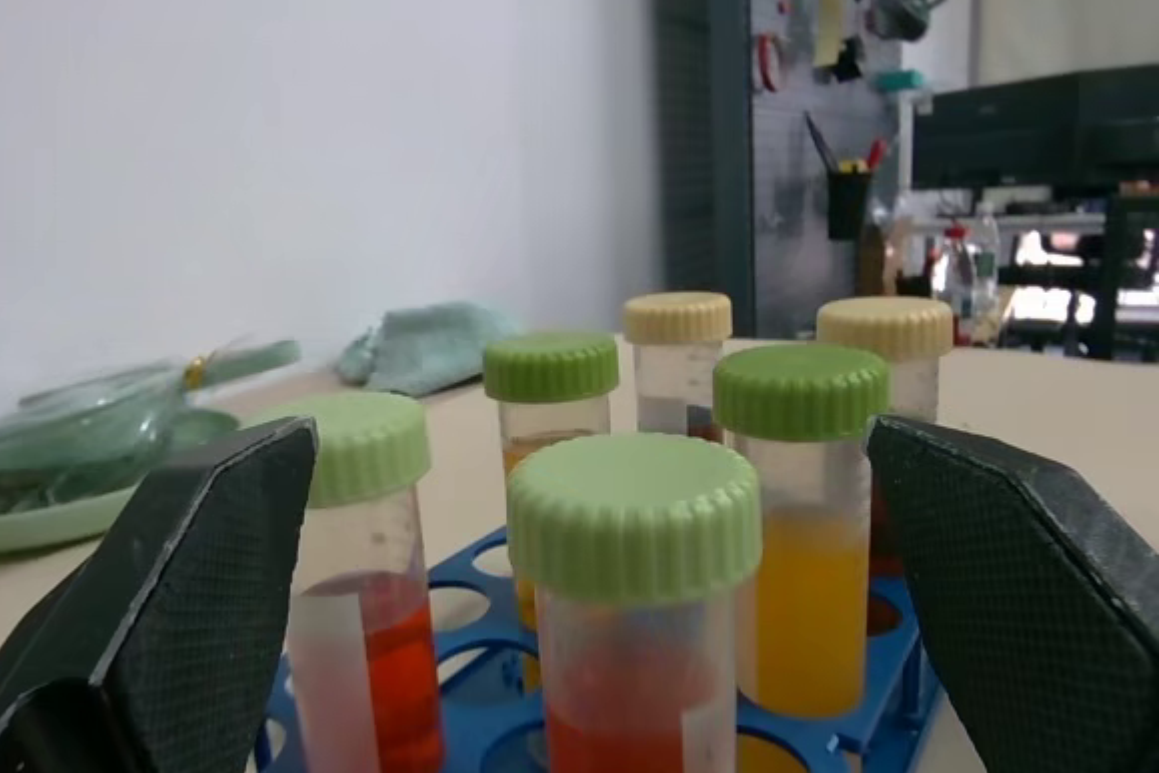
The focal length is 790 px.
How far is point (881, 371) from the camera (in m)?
0.147
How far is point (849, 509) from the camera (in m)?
0.152
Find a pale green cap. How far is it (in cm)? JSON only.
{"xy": [631, 517], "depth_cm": 9.7}
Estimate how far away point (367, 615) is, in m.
0.135
